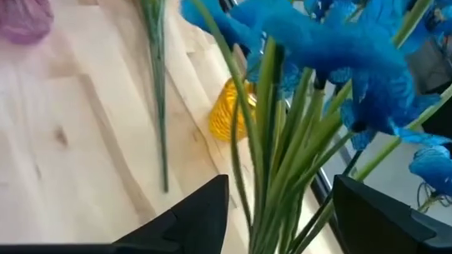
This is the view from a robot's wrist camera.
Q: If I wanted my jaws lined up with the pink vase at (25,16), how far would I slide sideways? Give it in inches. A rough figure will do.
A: 10 left
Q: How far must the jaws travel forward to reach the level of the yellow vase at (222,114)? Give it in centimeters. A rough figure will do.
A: 23
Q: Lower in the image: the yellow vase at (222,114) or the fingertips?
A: the fingertips
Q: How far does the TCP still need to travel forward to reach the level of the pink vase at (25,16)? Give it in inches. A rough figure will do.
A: 8
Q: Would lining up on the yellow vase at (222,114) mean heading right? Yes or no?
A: no
